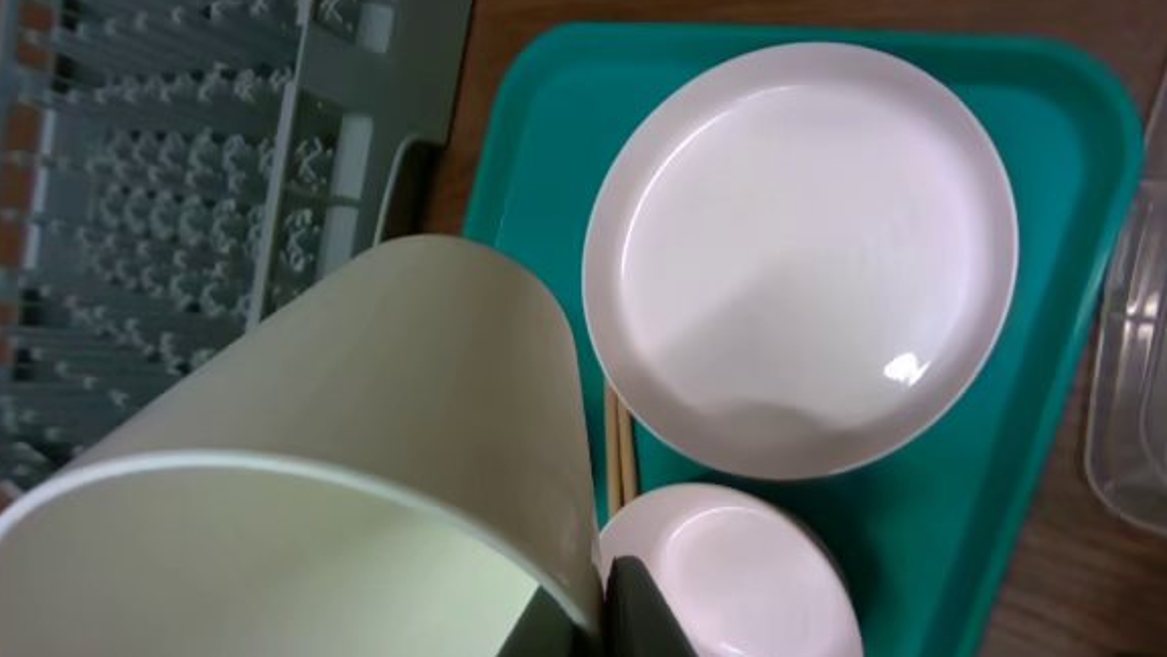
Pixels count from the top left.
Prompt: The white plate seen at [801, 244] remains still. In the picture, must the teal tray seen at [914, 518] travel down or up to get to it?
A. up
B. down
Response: A. up

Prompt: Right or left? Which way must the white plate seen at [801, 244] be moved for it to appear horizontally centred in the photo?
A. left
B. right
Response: A. left

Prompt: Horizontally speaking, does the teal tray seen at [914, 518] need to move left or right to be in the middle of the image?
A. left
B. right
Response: A. left

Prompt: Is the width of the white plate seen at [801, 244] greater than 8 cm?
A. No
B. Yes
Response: B. Yes

